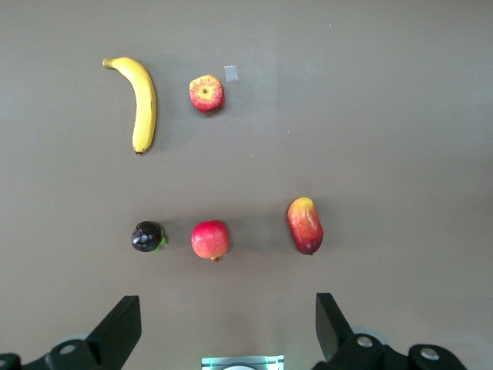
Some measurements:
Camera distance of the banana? 565 millimetres
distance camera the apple 546 millimetres
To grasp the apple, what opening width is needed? 62 millimetres
